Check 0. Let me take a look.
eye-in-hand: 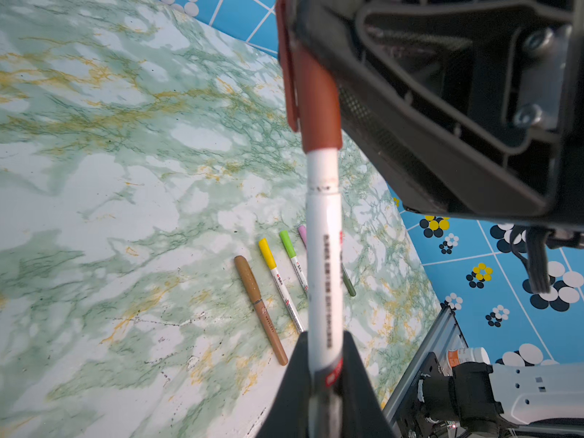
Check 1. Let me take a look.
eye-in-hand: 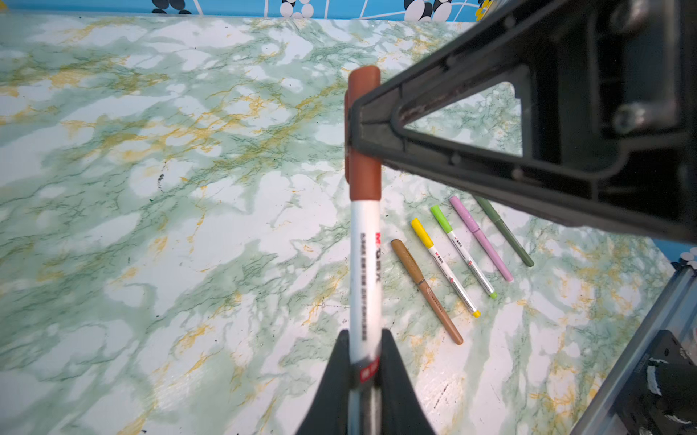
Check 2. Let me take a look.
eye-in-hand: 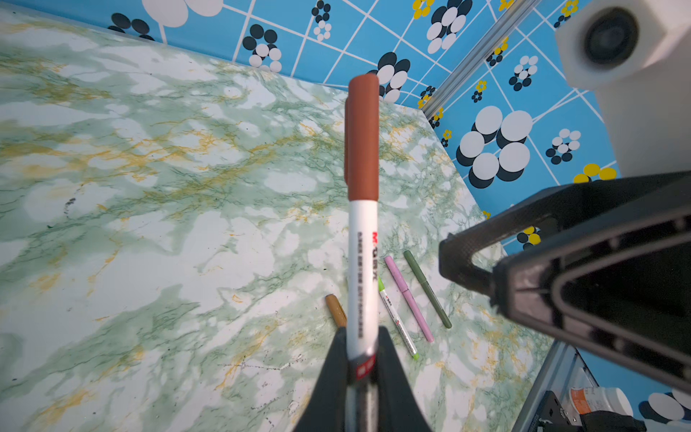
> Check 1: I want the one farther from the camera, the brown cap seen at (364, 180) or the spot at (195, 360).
The spot at (195, 360) is deeper.
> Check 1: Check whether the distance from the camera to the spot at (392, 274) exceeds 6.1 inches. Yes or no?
yes
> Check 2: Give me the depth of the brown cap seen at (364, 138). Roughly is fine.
Its depth is about 3 inches.
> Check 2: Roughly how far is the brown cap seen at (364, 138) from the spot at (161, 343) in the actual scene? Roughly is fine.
Around 11 inches, point to point.
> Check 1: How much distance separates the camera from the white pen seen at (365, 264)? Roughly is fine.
Approximately 3 inches.
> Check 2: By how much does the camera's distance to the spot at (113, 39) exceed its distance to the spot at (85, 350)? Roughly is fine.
Depth difference is 6 inches.
